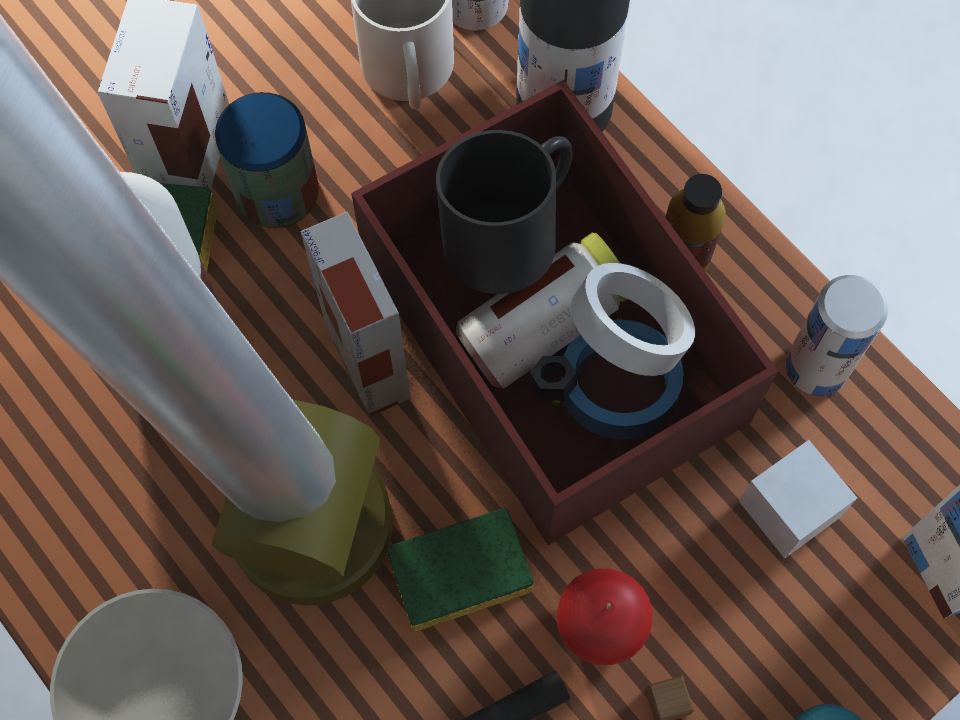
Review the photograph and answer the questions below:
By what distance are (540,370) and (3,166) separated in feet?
2.01

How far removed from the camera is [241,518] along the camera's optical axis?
1.01m

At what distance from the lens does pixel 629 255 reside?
1227 millimetres

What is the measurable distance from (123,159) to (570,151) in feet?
1.37

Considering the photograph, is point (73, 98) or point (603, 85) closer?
point (603, 85)

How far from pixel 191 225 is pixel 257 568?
303mm

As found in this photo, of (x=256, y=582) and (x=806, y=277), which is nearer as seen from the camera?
(x=256, y=582)

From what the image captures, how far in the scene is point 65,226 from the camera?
0.64m

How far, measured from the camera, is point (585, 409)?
114.2 cm

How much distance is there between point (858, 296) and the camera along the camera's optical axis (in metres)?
1.08

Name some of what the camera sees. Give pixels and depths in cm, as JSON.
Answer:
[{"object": "can", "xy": [267, 159], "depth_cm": 115.6}, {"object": "jar", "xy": [534, 315], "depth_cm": 113.5}]

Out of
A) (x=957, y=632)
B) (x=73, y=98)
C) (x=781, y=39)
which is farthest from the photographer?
(x=781, y=39)

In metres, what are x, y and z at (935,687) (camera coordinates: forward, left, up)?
(1.109, -0.353, -0.254)

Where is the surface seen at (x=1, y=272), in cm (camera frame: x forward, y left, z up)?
(65.9, 22.1, 4.0)

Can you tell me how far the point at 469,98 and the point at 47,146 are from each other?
2.423ft

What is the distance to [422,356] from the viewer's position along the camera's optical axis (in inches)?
47.67

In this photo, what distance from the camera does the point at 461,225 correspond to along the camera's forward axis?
3.512 feet

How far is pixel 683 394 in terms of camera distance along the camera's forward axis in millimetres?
1195
